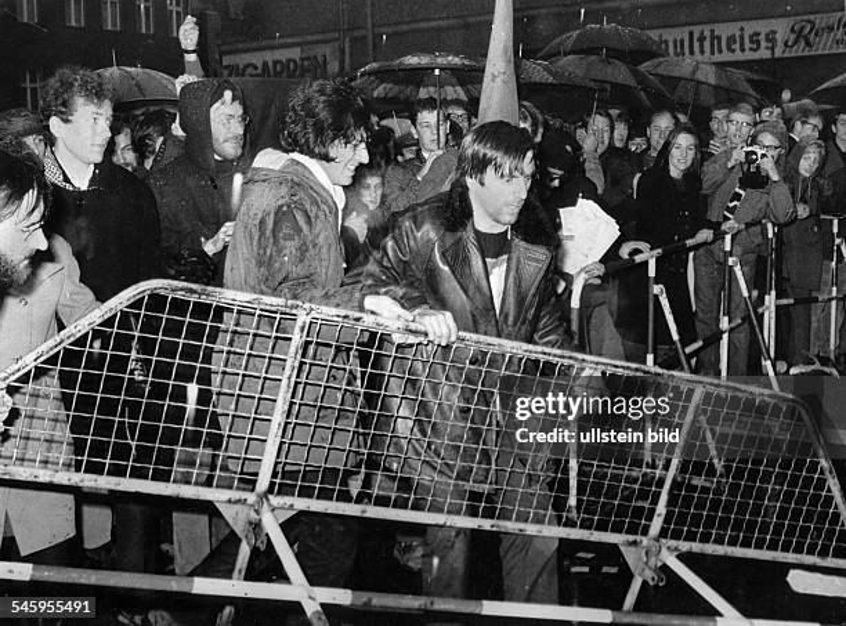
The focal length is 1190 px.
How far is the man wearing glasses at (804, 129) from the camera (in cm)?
908.6
